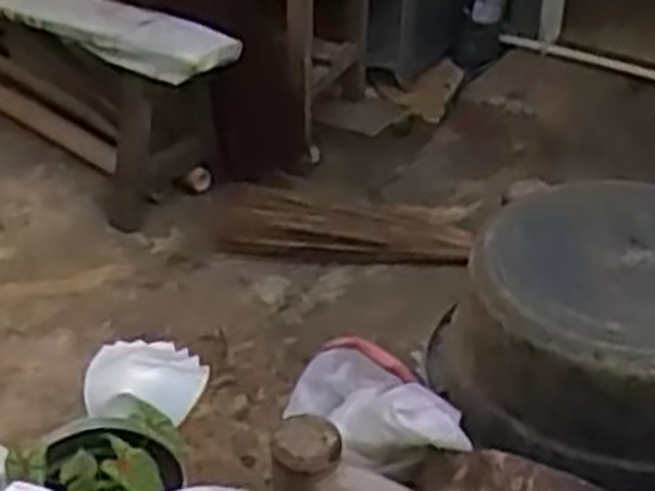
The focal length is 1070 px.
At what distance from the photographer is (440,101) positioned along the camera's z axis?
8.847 ft

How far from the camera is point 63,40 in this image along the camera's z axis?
2.254m

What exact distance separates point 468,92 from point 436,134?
0.143 meters

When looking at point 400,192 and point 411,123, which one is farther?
point 411,123

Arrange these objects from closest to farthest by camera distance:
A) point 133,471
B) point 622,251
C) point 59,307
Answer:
point 622,251
point 133,471
point 59,307

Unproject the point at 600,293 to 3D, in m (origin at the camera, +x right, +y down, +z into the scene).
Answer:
(0.273, 0.047, 1.084)

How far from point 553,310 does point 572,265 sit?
7.4cm

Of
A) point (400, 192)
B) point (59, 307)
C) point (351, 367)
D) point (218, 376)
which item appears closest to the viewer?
point (351, 367)

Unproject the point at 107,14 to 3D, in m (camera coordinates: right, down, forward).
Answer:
(-0.451, -0.473, 2.157)

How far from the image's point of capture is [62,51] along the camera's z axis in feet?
7.644

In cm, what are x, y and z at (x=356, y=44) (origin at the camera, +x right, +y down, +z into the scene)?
(6.9, -48.1, 254.1)

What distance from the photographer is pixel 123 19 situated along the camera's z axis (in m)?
2.074

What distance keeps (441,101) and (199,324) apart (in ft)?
3.153

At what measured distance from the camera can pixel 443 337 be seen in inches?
51.03

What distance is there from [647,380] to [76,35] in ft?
5.051

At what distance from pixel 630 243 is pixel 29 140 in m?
1.704

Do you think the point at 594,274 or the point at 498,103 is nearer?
the point at 594,274

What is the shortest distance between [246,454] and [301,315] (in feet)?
1.197

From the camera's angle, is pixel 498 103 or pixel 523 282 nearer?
pixel 523 282

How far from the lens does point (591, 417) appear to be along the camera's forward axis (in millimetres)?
1039

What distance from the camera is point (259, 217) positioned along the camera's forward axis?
225.9 cm

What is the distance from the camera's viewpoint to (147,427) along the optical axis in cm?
147.9

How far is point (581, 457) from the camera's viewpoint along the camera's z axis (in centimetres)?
106.7
